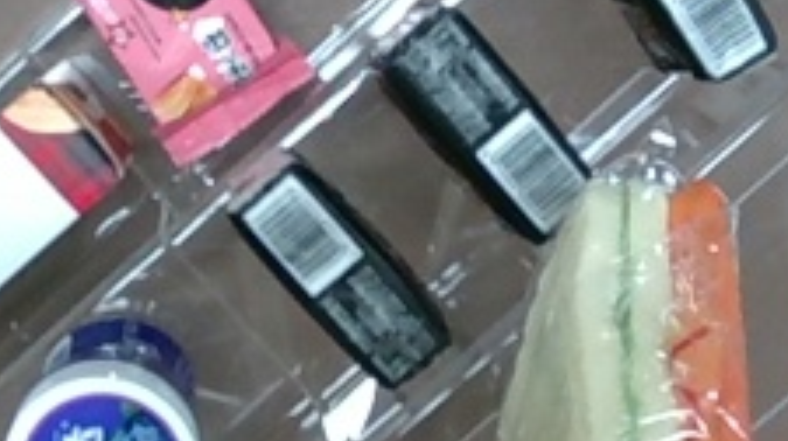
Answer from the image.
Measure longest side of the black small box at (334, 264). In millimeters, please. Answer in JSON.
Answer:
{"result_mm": 72}
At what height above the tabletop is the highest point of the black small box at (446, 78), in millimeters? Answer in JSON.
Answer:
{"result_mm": 146}
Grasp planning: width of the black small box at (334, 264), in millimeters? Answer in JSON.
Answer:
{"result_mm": 31}
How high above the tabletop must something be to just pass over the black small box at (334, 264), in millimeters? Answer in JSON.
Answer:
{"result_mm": 147}
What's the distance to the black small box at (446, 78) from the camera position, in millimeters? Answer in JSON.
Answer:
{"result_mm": 386}
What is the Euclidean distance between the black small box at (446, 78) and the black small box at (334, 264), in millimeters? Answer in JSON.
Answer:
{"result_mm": 62}
